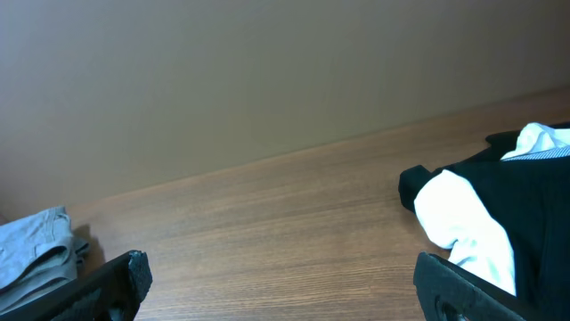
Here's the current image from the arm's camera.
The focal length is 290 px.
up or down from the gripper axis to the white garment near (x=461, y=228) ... down
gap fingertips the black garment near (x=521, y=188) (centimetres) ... 35
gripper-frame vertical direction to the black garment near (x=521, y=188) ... down
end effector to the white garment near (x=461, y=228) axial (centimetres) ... 16
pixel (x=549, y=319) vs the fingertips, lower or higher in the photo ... lower
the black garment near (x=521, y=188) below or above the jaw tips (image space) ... above
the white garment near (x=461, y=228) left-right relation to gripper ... right
